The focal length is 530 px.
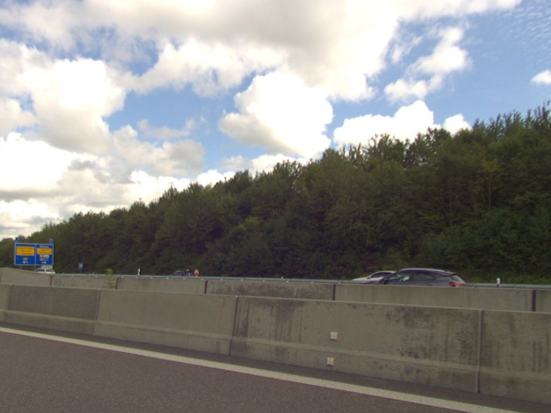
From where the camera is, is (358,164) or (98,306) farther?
(358,164)

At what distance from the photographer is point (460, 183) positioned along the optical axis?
56845mm

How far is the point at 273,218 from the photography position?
7494cm

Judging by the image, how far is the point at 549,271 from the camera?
150 feet

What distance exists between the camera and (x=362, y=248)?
2381 inches

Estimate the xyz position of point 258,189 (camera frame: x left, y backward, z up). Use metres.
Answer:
(2.63, -78.54, 2.36)

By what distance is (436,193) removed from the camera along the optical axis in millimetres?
56014

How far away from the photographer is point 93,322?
9.89 m

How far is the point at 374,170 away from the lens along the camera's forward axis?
6674 centimetres

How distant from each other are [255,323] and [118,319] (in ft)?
10.4

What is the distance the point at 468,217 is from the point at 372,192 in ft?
32.5

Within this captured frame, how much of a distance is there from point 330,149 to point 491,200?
27.0 metres

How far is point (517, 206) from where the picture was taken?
51531 millimetres

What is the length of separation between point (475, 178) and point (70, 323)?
1987 inches

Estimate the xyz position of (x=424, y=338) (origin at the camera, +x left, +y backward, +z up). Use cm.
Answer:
(-172, -633, -152)

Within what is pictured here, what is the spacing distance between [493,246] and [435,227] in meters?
12.1

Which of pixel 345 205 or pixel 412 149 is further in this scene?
pixel 412 149

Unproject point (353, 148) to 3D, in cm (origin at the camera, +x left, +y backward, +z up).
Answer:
(-1086, -7789, 791)

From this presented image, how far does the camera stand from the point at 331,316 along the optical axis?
712cm

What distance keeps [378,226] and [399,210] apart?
267 cm

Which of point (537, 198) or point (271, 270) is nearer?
point (537, 198)

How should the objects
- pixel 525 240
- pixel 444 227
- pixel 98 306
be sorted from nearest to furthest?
pixel 98 306, pixel 525 240, pixel 444 227

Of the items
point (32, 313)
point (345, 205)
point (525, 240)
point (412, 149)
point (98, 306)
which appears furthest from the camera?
point (412, 149)
